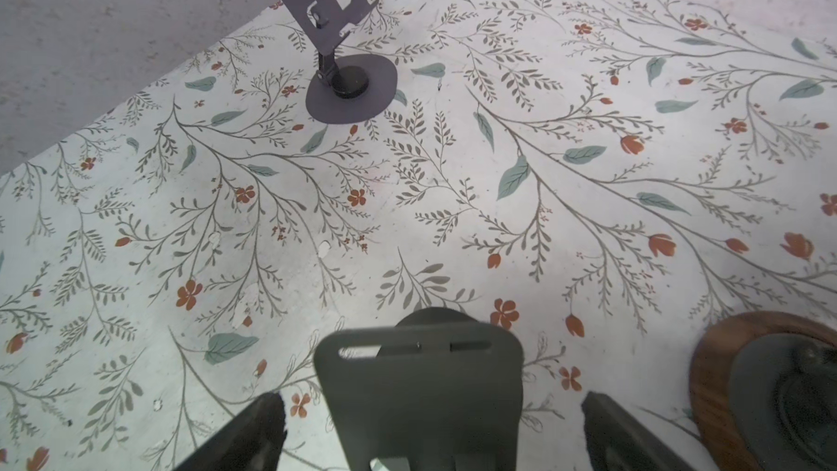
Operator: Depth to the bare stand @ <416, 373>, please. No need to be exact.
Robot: 9 cm from the camera.
